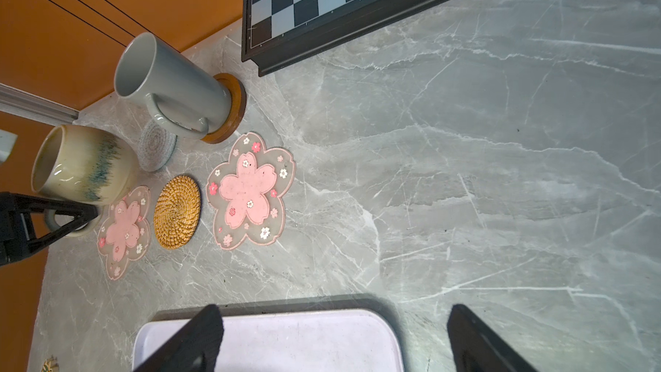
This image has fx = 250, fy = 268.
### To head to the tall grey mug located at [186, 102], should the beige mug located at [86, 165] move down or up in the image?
up

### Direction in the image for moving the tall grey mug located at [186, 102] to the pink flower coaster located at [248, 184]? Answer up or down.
down

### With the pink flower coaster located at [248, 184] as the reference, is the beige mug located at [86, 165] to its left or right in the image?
left

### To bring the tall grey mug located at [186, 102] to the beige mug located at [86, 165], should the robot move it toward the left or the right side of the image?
left

